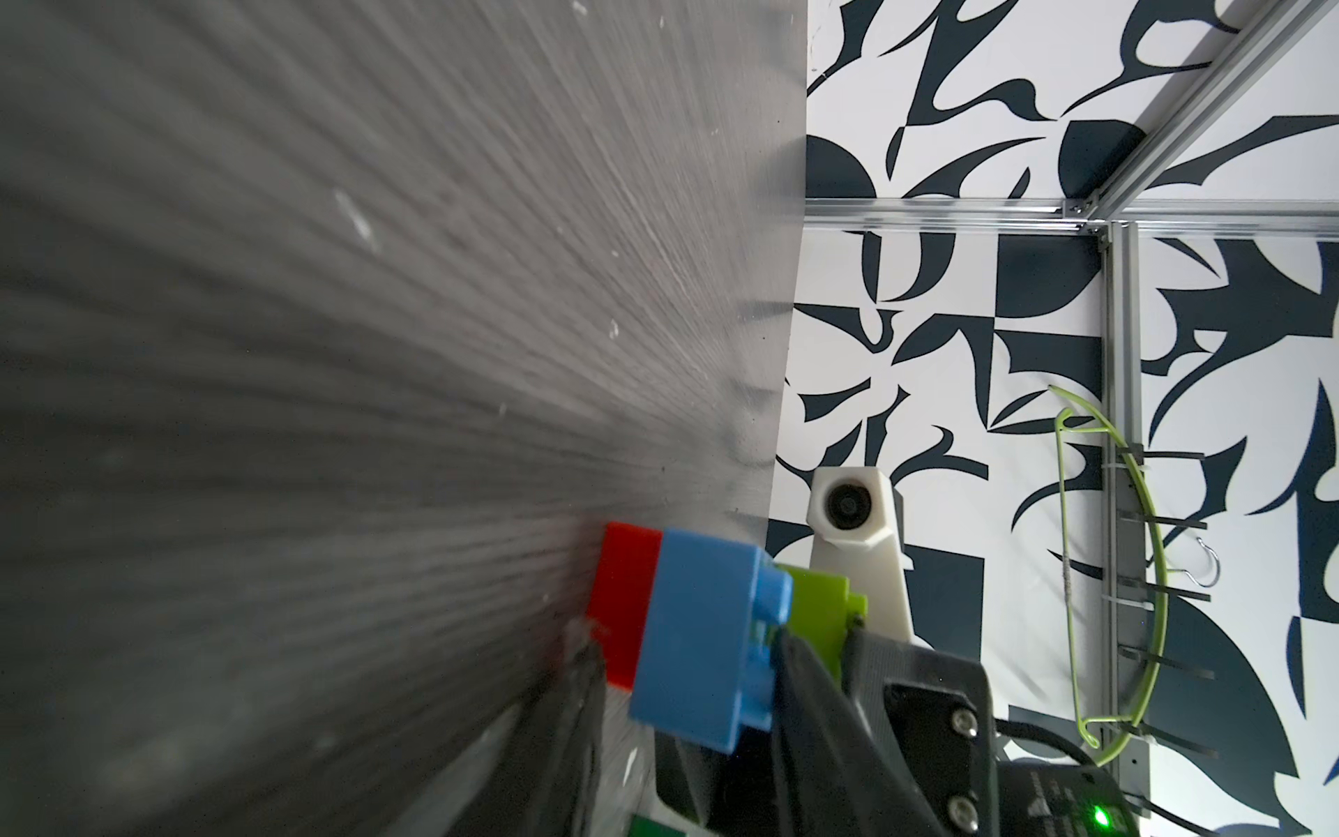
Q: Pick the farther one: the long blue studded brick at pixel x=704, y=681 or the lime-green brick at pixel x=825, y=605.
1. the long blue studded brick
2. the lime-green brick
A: 2
